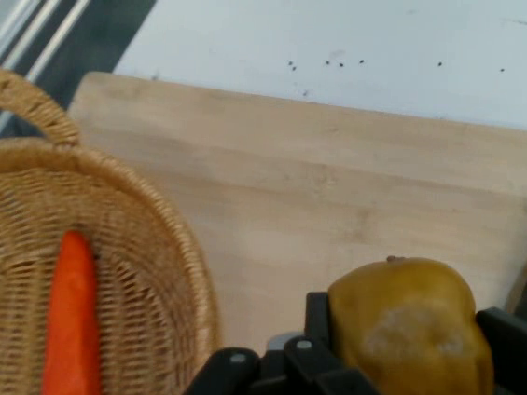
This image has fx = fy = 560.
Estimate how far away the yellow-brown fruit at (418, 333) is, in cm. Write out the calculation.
Real size ≈ 4.1 cm
Edge pixels: (334, 342), (478, 327)
Size in pixels = √((478 - 334)² + (342 - 327)²) = 145 px
Depth = focal length · real size / size in pixels = 560 · 4.1 / 145 = 15.8 cm
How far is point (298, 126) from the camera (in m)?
0.39
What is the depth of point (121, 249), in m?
0.35
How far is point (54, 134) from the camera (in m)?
0.32
